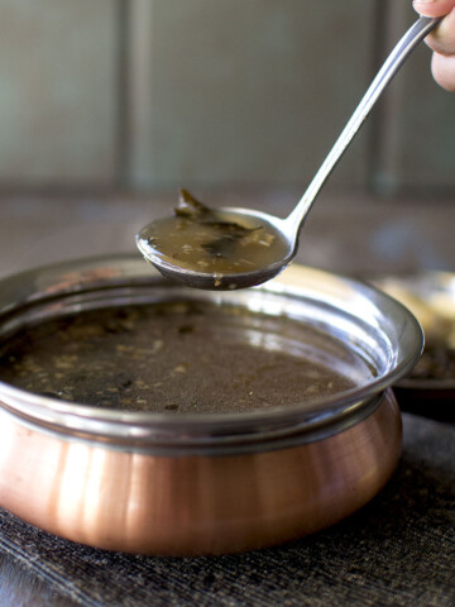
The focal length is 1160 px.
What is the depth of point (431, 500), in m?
0.477
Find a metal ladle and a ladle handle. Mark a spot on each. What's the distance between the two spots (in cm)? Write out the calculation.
Metal ladle: pixel (309, 196), depth ≈ 49.7 cm
Ladle handle: pixel (360, 115), depth ≈ 47.8 cm
Difference across the image ≈ 3.8 cm
Depth difference = 49.7 − 47.8 = 1.9 cm
Total distance = √(difference across the image² + depth difference²) = √(3.8² + 1.9²) = 4.2 cm
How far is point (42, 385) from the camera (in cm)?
47.6
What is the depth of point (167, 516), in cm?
40.2
